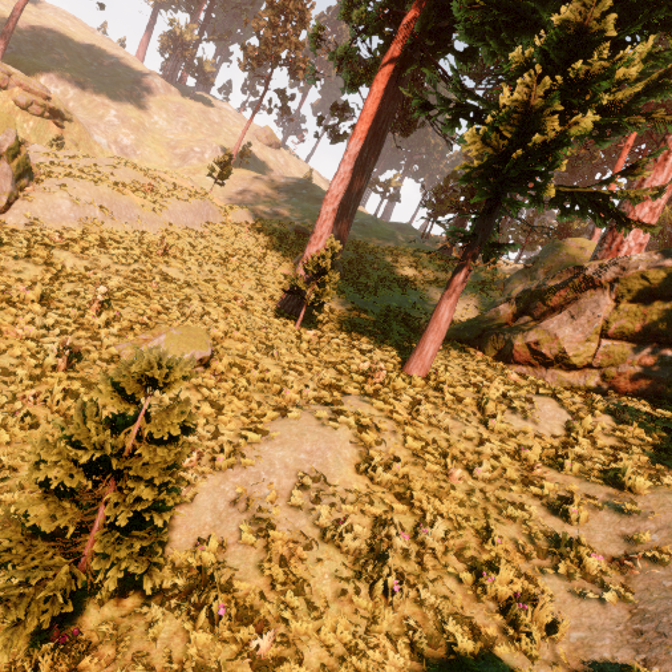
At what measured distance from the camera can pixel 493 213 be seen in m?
13.1

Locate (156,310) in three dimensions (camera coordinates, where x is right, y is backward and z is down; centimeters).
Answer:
(-569, -1304, -84)

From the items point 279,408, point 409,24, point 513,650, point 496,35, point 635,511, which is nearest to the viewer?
point 513,650

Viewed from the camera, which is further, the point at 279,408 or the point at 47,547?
the point at 279,408

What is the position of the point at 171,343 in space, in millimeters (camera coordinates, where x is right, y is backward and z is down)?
(-3843, -9734, 146)

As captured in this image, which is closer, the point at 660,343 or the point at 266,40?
the point at 660,343

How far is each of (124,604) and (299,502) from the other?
2.82m

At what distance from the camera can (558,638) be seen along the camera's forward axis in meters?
5.85

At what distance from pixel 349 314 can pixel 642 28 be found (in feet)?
44.5

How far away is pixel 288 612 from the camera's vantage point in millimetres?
5693

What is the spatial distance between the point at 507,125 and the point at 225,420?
974 cm

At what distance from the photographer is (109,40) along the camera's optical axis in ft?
235

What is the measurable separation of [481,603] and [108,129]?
56.7 metres

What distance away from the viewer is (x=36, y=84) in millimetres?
36381

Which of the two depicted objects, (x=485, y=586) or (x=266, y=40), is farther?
(x=266, y=40)

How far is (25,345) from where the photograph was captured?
8823mm

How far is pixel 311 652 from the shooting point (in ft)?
17.6

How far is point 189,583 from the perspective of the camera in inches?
221

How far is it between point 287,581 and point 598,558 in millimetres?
4620

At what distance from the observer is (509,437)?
34.2 feet

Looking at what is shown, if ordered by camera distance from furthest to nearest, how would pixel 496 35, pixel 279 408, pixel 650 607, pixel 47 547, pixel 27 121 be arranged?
pixel 27 121 → pixel 496 35 → pixel 279 408 → pixel 650 607 → pixel 47 547

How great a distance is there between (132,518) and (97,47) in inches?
3181

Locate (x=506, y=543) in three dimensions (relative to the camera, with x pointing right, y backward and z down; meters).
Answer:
(2.71, -7.30, 3.29)
